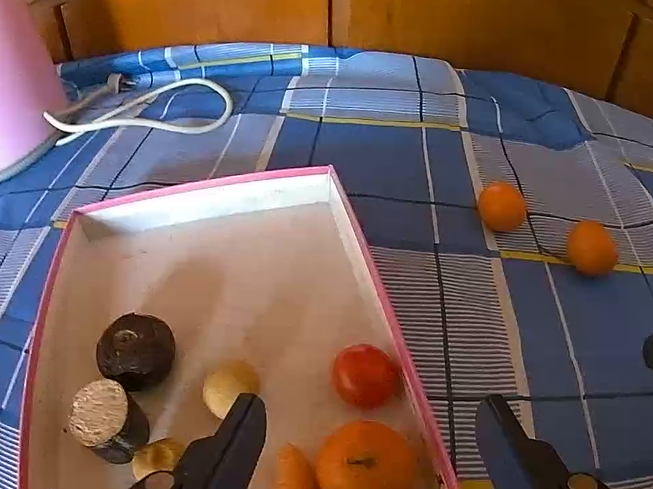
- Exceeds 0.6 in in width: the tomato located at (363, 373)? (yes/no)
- Yes
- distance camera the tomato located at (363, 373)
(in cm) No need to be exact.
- 18 cm
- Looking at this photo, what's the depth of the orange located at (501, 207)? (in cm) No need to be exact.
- 27 cm
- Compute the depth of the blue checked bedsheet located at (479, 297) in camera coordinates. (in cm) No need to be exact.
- 25 cm
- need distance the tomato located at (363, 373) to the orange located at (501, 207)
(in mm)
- 161 mm
